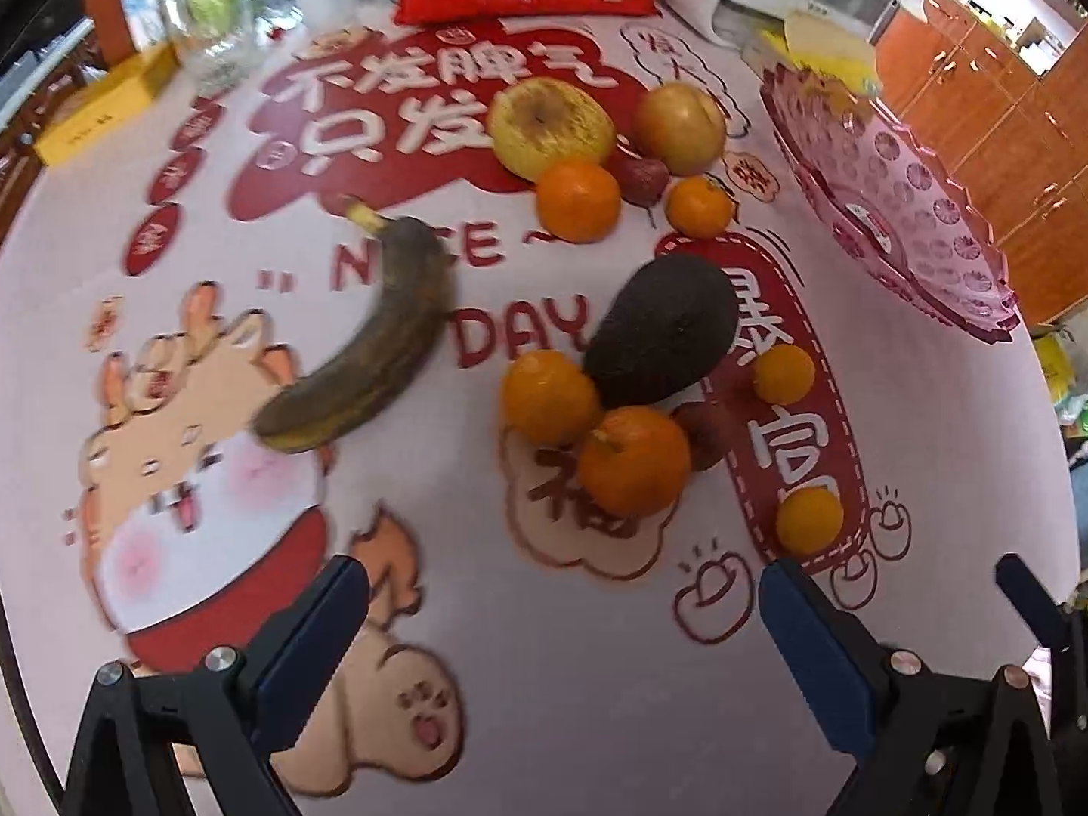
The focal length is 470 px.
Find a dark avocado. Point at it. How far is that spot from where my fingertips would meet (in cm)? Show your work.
Where the fingertips would meet: pixel (557, 551), depth ≈ 13.1 cm
Dark avocado: pixel (668, 327), depth ≈ 18.3 cm
Forward = object depth - fingertip depth = 18.3 - 13.1 = 5.2 cm
Right of the fingertips ≈ 4.5 cm
Down from the fingertips ≈ -7.7 cm
Total distance = √(forward² + right² + down²) = √(5.2² + 4.5² + (-7.7)²) = 10.3 cm
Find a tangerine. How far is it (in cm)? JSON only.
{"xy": [576, 191], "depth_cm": 21.1}
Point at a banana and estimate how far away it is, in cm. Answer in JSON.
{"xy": [391, 348], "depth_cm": 18.0}
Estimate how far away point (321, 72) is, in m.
0.273
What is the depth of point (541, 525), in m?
0.197
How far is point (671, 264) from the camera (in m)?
0.189
